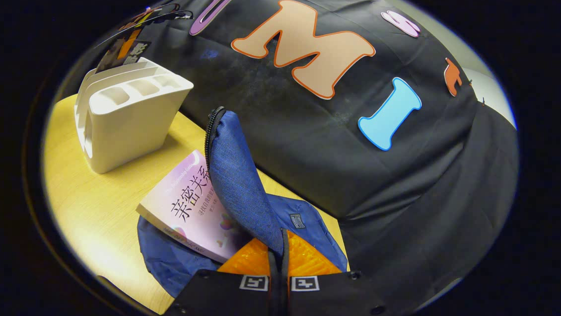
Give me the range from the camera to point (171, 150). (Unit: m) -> 0.366 m.
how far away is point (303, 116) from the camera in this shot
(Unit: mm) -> 480 mm.
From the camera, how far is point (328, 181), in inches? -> 22.9 in.
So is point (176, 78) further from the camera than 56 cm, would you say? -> No.
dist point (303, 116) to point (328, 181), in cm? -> 29.5 cm.
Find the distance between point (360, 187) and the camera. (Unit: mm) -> 579 mm.
